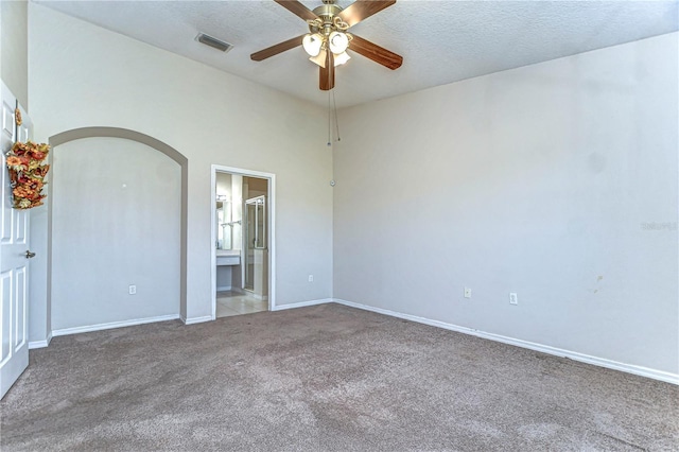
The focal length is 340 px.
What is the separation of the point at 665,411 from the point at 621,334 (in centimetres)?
83

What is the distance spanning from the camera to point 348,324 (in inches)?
174

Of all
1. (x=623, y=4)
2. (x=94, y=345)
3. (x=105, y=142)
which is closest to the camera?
(x=623, y=4)

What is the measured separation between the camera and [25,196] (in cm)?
258

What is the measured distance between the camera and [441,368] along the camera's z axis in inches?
117

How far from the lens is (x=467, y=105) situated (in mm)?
4125

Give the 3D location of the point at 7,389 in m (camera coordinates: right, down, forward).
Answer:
(-2.34, 1.15, 2.40)

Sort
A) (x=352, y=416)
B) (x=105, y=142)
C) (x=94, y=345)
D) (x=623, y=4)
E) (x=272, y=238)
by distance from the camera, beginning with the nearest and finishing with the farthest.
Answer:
1. (x=352, y=416)
2. (x=623, y=4)
3. (x=94, y=345)
4. (x=105, y=142)
5. (x=272, y=238)

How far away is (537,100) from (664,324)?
2.37 metres

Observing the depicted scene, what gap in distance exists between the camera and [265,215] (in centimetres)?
546

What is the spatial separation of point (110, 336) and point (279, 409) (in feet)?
8.49

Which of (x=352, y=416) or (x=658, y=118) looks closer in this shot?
(x=352, y=416)

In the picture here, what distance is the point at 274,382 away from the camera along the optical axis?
8.69ft

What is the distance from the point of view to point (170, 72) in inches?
163

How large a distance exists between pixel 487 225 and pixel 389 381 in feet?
7.21

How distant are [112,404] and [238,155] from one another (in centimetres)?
332

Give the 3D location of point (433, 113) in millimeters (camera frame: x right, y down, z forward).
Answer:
(1227, -1476, 4445)

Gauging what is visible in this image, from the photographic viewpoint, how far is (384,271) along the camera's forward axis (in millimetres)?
5016

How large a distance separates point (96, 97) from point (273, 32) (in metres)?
2.04

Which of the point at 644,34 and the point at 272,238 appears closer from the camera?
the point at 644,34

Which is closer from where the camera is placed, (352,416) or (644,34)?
(352,416)

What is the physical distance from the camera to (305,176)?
5551 millimetres

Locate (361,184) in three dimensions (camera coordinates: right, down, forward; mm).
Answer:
(345, -664, 5391)
